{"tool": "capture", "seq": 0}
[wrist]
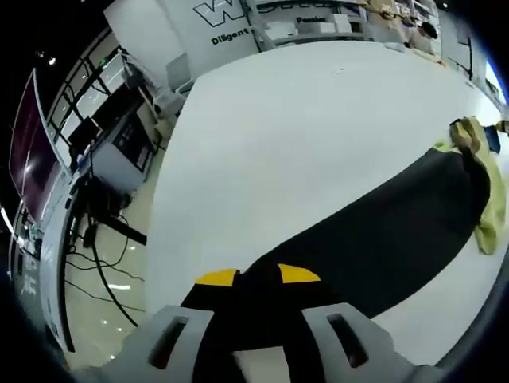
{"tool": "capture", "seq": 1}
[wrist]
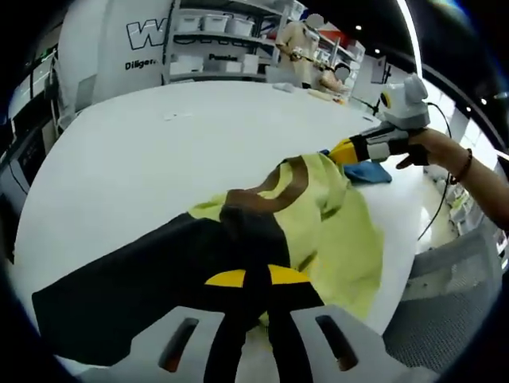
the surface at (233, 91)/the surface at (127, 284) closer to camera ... The surface at (127, 284)
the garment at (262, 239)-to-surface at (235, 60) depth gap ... 205cm
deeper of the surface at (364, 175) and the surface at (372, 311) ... The surface at (364, 175)
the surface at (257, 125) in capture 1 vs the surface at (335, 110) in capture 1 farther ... The surface at (335, 110) in capture 1
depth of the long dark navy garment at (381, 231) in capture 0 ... 11cm
